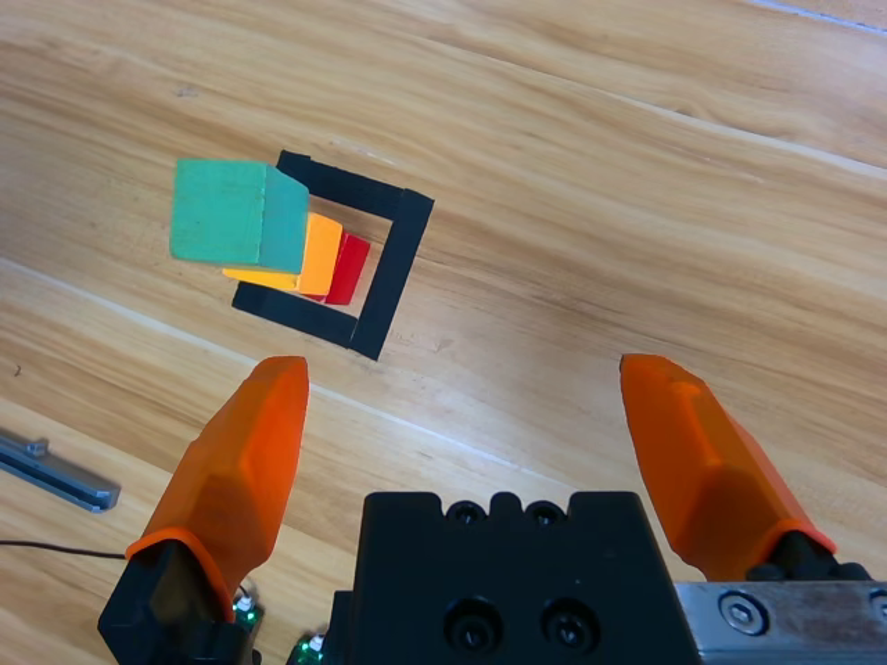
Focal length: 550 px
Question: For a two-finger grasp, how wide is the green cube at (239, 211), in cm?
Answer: 5.3 centimeters

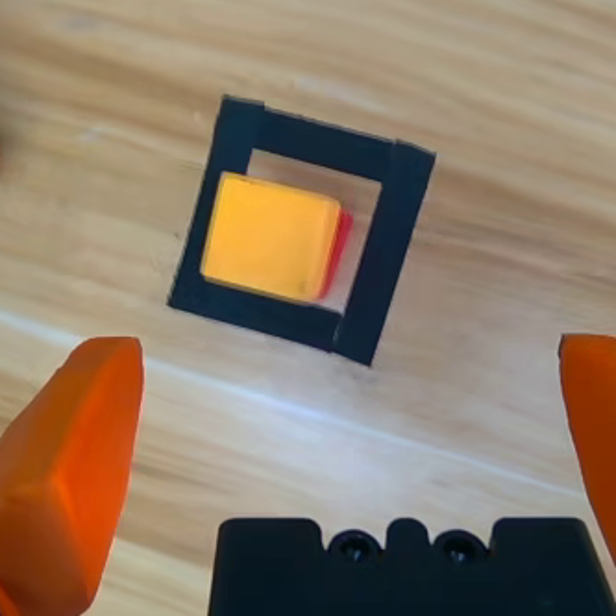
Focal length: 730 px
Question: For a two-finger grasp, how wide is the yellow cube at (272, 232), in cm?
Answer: 4.5 centimeters

